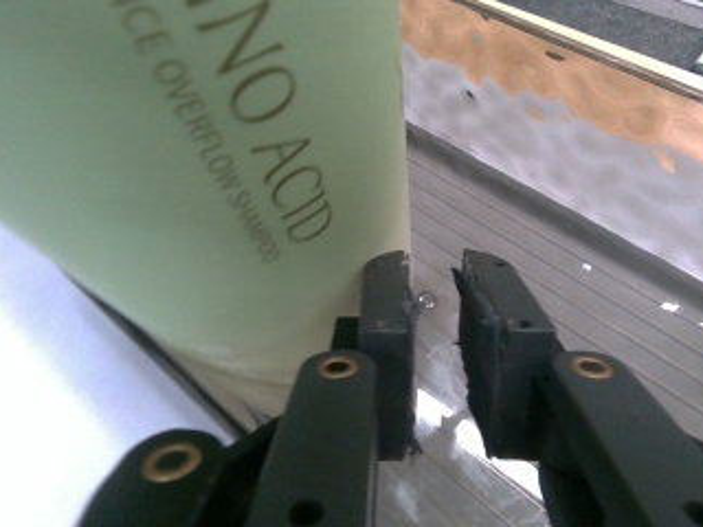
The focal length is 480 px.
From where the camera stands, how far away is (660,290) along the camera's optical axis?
0.586 feet

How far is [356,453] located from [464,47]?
170 mm

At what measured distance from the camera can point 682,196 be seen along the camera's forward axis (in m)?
0.16

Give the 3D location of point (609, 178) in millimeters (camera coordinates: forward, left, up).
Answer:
(176, -100, 33)

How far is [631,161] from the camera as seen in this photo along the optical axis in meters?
0.16

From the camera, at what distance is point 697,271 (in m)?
0.18

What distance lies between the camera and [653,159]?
0.16 m

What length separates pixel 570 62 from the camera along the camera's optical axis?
15.2cm

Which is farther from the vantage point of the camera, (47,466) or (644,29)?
(644,29)

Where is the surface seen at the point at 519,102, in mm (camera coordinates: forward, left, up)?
(181, -66, 63)

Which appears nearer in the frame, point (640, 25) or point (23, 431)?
point (23, 431)

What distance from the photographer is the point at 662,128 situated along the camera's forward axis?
0.479ft

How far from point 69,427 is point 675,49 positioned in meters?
1.42

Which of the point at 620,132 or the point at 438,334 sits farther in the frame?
the point at 438,334

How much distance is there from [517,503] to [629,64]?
0.474 feet

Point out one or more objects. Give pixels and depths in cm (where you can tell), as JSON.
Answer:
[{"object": "metal tray", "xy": [633, 297], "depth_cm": 17.9}, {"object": "green shampoo bottle", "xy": [179, 143]}]

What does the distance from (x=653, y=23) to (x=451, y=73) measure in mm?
1327

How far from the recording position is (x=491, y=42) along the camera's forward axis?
170mm
